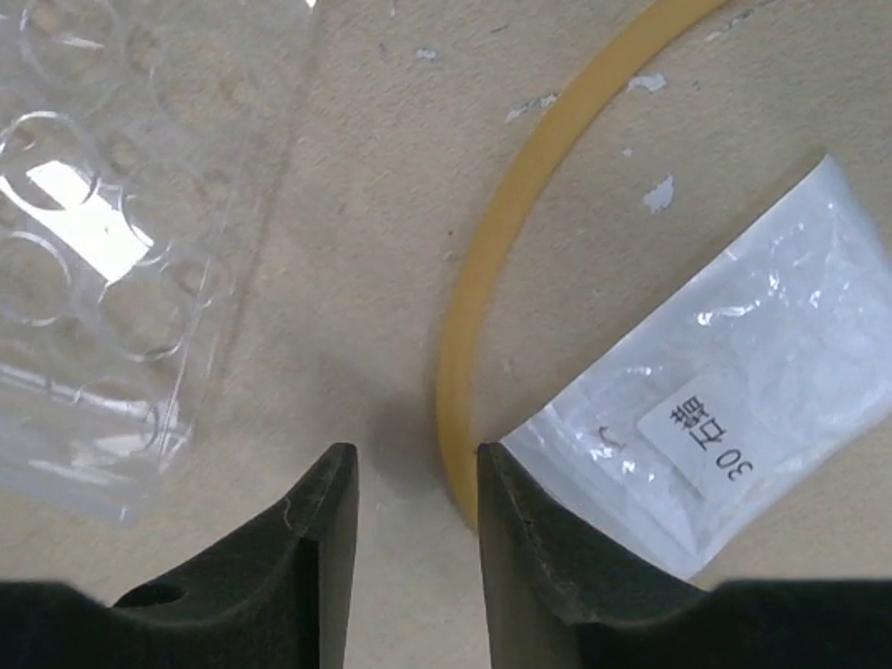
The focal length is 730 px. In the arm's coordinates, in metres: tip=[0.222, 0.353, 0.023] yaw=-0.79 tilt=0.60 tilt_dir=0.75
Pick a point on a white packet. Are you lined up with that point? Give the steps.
White packet: pixel (796, 341)
Going straight down, the gripper lands at: (416, 433)
Offset right in the picture ≈ 0.081 m
Offset up in the picture ≈ 0.022 m
Picture right, in the arm's axes = (cos(yaw), sin(yaw)) = (cos(-0.79), sin(-0.79)) = (0.704, -0.710)
Picture up, in the arm's axes = (-sin(yaw), cos(yaw)) = (0.710, 0.704)
Move = offset right · picture right + offset up · picture up = 0.081 · (0.704, -0.710) + 0.022 · (0.710, 0.704) = (0.073, -0.042) m
New position = tip + move = (0.222, 0.353) + (0.073, -0.042) = (0.295, 0.311) m
Length of the move = √(0.073² + (-0.042)²) = 0.084 m
Lined up (within 0.02 m)? 0.084 ≥ 0.02, so no
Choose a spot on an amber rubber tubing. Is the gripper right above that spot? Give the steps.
Amber rubber tubing: pixel (683, 12)
Going straight down, the gripper lands at: (416, 433)
Offset right in the picture ≈ 0.049 m
Offset up in the picture ≈ 0.085 m
Picture right, in the arm's axes = (cos(yaw), sin(yaw)) = (cos(-0.79), sin(-0.79)) = (0.704, -0.710)
Picture up, in the arm's axes = (-sin(yaw), cos(yaw)) = (0.710, 0.704)
Move = offset right · picture right + offset up · picture up = 0.049 · (0.704, -0.710) + 0.085 · (0.710, 0.704) = (0.095, 0.025) m
New position = tip + move = (0.222, 0.353) + (0.095, 0.025) = (0.317, 0.378) m
Length of the move = √(0.095² + 0.025²) = 0.098 m
Lined up (within 0.02 m)? 0.098 ≥ 0.02, so no
